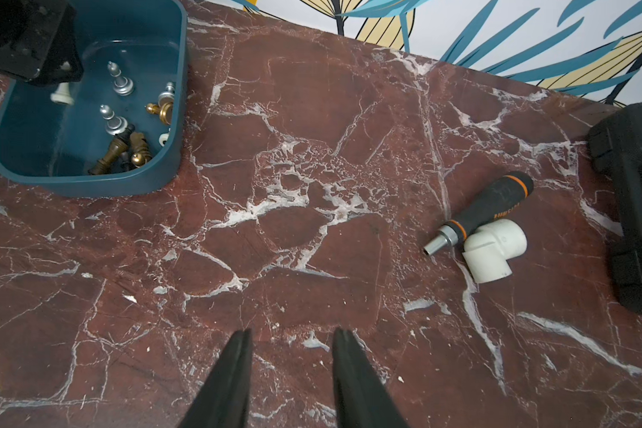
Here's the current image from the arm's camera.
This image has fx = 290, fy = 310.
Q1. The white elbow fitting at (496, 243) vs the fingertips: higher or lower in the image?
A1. In the image, the white elbow fitting at (496, 243) appears higher than the fingertips.

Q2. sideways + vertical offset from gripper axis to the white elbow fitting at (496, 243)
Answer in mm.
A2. It's 210 mm right and 99 mm down.

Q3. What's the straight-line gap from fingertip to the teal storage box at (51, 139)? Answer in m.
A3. Looks like 0.367 m.

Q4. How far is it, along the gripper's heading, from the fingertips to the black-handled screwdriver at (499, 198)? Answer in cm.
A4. 21.9 cm.

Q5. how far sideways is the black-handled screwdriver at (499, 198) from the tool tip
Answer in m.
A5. Probably 0.232 m right.

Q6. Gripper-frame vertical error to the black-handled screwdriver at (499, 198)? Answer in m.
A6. Go 0.074 m down.

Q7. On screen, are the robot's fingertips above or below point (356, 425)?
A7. In the shot, the robot's fingertips are above point (356, 425).

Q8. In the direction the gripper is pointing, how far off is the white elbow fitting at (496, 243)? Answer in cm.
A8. 17.8 cm.

